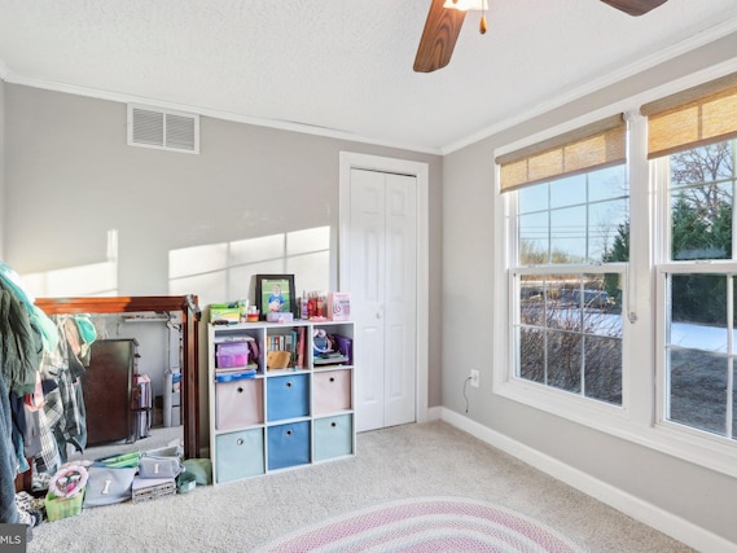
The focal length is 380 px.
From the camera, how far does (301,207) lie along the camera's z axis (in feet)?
9.52

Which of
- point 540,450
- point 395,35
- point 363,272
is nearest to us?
point 395,35

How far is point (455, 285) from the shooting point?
3.35 m

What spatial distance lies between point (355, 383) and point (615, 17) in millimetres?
2562

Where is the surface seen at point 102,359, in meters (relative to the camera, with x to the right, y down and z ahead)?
(-1.60, 0.50, 2.23)

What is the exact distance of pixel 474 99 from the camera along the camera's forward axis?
248cm

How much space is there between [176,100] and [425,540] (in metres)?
2.91

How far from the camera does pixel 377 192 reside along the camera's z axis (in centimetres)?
321

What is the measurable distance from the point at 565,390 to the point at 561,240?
98cm

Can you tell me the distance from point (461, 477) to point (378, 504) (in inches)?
24.1

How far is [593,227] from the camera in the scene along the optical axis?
238 centimetres

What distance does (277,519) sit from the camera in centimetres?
198

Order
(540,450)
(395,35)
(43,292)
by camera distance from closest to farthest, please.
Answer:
(395,35) < (43,292) < (540,450)

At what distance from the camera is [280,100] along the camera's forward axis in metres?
2.45

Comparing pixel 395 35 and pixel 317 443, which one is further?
pixel 317 443

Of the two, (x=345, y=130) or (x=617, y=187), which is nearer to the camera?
(x=617, y=187)

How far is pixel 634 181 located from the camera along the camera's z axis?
2.13 m

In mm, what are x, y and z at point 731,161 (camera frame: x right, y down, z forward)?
(1677, -535, 1849)

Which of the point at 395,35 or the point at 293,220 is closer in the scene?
the point at 395,35

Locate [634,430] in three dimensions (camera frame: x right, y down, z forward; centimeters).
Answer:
(141, 82, 210)

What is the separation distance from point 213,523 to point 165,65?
8.01 ft

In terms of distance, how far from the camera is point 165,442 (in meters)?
2.39

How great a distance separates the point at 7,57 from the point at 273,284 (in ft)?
6.23
